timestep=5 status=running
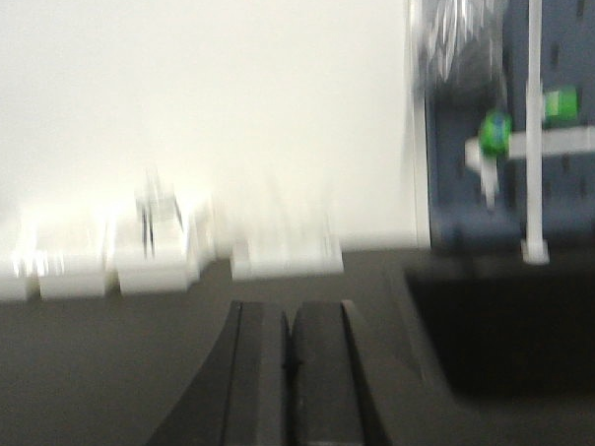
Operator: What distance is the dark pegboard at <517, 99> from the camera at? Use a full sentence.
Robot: The photo places the dark pegboard at <517, 99> at a depth of 96.6 cm.
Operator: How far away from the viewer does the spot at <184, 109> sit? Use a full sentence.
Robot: The spot at <184, 109> sits 104.4 cm from the camera.
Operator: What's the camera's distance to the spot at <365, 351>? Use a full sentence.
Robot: The camera sees the spot at <365, 351> at a depth of 9.7 cm.
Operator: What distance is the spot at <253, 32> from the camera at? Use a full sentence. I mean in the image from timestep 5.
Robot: The spot at <253, 32> lies at roughly 99.4 cm from the camera.
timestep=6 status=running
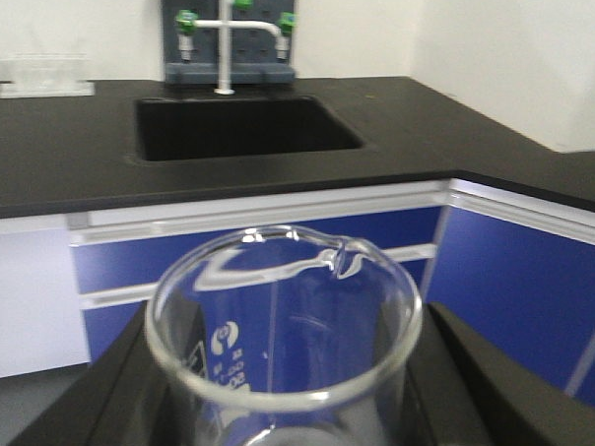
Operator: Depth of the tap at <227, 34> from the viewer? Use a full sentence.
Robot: The photo places the tap at <227, 34> at a depth of 130.7 cm.
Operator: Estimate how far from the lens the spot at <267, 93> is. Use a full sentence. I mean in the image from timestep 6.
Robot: From where the picture was taken, the spot at <267, 93> is about 142.2 cm away.
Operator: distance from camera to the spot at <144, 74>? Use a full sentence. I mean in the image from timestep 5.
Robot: The camera is separated from the spot at <144, 74> by 103.1 cm.
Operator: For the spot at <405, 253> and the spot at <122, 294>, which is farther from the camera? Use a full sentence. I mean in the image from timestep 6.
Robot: Of the spot at <405, 253> and the spot at <122, 294>, the more remote from the camera is the spot at <405, 253>.
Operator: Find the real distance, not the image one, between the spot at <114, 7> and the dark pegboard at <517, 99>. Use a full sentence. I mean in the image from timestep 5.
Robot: The segment joining the spot at <114, 7> and the dark pegboard at <517, 99> has a length of 83.1 cm.
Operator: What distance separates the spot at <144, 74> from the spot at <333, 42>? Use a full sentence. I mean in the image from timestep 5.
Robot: A string stretched from the spot at <144, 74> to the spot at <333, 42> would measure 40.3 cm.
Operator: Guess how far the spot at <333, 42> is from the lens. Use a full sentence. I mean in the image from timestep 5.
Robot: The range from the camera to the spot at <333, 42> is 98.9 cm.
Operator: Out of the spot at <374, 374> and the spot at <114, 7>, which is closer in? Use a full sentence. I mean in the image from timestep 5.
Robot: The nearer to the camera, of the spot at <374, 374> and the spot at <114, 7>, is the spot at <374, 374>.
